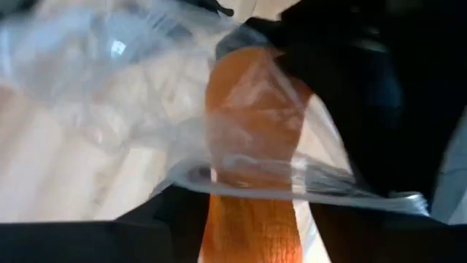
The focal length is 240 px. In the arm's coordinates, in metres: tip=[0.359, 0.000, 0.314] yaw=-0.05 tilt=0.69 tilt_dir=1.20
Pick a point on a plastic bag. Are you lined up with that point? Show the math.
Plastic bag: at (112, 61)
Spot straight below the gripper: (197, 194)
Gap right in the picture ≈ -0.159 m
Gap up in the picture ≈ 0.220 m
Picture right, in the arm's axes = (cos(yaw), sin(yaw)) = (cos(-0.05), sin(-0.05)) = (0.999, -0.050)
Picture up, in the arm's axes = (-sin(yaw), cos(yaw)) = (0.050, 0.999)
Move = gap right × picture right + gap up × picture up = -0.159 × (0.999, -0.050) + 0.220 × (0.050, 0.999) = (-0.148, 0.228) m
New position = tip + move = (0.359, 0.000) + (-0.148, 0.228) = (0.211, 0.228) m
Length of the move = √((-0.148)² + 0.228²) = 0.272 m
Lined up (within 0.02 m)? 0.272 ≥ 0.02, so no
